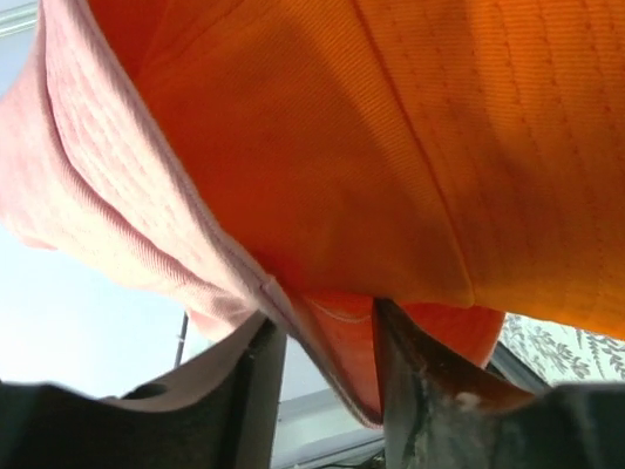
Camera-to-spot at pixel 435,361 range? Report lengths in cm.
8.5 centimeters
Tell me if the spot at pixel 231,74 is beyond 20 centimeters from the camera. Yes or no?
No
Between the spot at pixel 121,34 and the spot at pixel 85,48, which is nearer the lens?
The spot at pixel 85,48
